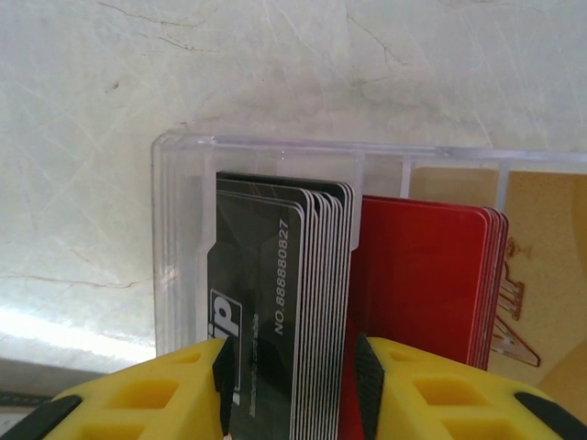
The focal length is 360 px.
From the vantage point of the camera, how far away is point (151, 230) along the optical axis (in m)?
0.12

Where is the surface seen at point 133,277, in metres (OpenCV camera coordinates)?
(-0.054, 0.019, 0.124)

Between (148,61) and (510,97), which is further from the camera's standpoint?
(510,97)

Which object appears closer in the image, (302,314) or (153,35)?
(302,314)

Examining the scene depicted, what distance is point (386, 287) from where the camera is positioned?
89 millimetres

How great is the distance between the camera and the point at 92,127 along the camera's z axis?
0.11 metres

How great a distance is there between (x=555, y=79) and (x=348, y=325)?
0.14m

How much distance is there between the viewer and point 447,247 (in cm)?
8.0

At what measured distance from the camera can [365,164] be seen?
134mm

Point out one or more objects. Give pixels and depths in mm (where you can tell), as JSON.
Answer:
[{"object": "clear tray", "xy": [183, 229]}, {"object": "cards", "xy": [275, 302], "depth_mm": 84}]

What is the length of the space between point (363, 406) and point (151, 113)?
105mm

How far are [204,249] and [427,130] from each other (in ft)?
0.31

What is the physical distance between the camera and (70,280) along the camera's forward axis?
12.0cm

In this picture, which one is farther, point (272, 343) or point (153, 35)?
point (153, 35)

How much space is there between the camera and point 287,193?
80 mm

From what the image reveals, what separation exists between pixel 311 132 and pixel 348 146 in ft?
0.05

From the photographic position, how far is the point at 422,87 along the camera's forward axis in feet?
0.44

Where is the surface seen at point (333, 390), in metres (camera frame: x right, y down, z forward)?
(0.011, 0.041, 0.088)
